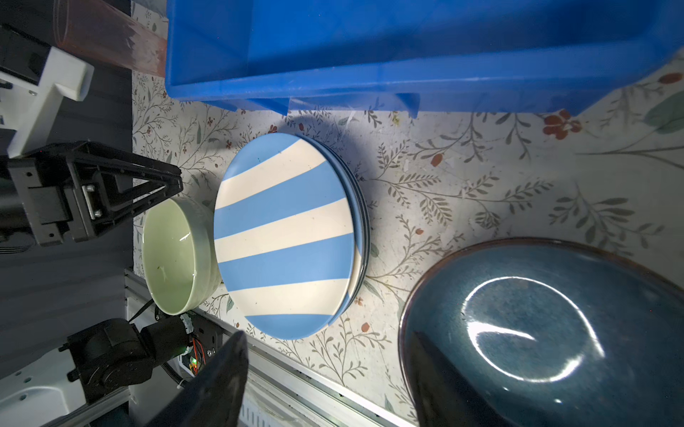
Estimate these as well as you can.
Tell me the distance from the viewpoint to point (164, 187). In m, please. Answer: 0.245 metres
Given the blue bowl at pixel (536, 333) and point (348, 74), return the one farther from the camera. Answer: the blue bowl at pixel (536, 333)
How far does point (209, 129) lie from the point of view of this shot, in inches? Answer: 15.3 inches
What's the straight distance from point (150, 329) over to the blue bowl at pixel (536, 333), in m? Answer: 0.494 metres
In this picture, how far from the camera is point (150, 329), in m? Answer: 0.385 metres
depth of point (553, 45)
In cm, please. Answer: 16.1 centimetres
